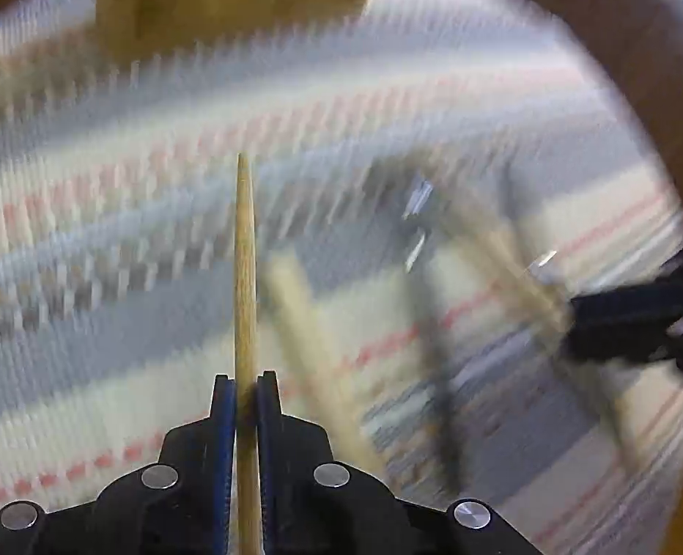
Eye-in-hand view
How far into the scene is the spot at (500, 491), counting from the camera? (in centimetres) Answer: The depth is 18.9 cm.
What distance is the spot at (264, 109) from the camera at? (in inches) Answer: Roughly 9.2 in from the viewpoint.
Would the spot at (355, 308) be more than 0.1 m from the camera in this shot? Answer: Yes.
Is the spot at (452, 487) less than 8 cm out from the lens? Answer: No.
